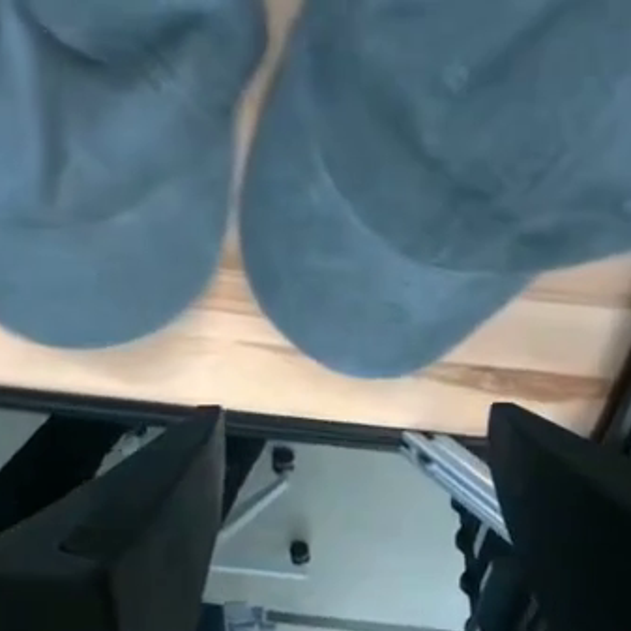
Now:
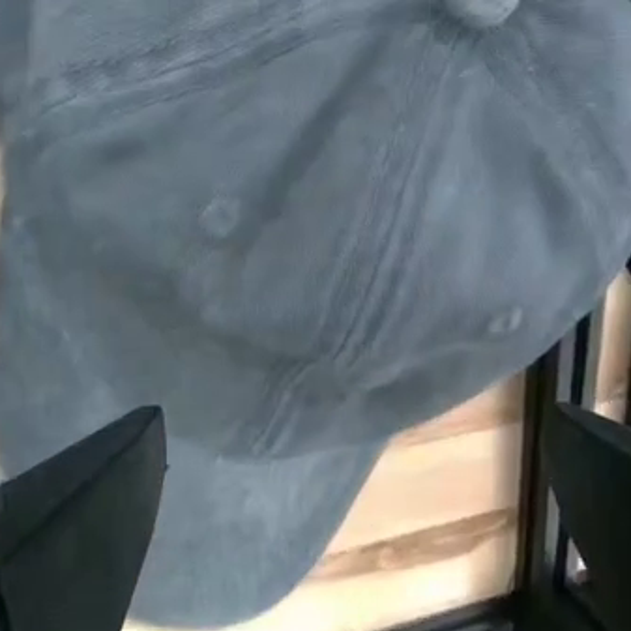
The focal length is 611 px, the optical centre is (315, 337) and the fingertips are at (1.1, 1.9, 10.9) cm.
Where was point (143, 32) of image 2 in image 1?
out of view
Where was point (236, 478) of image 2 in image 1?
[404, 272]
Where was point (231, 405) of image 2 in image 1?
[417, 215]
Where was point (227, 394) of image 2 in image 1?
[416, 205]
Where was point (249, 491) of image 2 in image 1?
[409, 285]
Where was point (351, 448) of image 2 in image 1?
[493, 275]
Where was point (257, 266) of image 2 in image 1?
[467, 116]
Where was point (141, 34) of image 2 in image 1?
out of view
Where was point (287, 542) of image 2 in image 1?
[423, 333]
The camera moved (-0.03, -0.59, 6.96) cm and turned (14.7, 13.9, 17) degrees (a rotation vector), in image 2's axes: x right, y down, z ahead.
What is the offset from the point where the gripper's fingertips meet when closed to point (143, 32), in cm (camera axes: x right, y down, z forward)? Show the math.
Same point in image 1: out of view, so can't triangulate
Estimated depth ≈ 14.8 cm
Right of the camera = (x − centre x) × depth ÷ focal length = (143 − 315) × 14.8 ÷ 611 = -4.2 cm
Down from the camera = (y − centre y) × depth ÷ focal length = (32 − 337) × 14.8 ÷ 611 = -7.4 cm
Offset = (right, down, depth) − fingertips = (-4.2, -7.4, 14.8) − (1.1, 1.9, 10.9) = (-5.3, -9.3, 3.9) cm
Is that point where the fingertips would close? no
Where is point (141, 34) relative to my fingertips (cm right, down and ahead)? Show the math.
Same point in image 1: out of view, so can't triangulate
Estimated depth ≈ 14.8 cm
Right of the camera = (x − centre x) × depth ÷ focal length = (141 − 315) × 14.8 ÷ 611 = -4.2 cm
Down from the camera = (y − centre y) × depth ÷ focal length = (34 − 337) × 14.8 ÷ 611 = -7.3 cm
Offset = (right, down, depth) − fingertips = (-4.2, -7.3, 14.8) − (1.1, 1.9, 10.9) = (-5.3, -9.2, 3.9) cm
Is that point where the fingertips would close? no
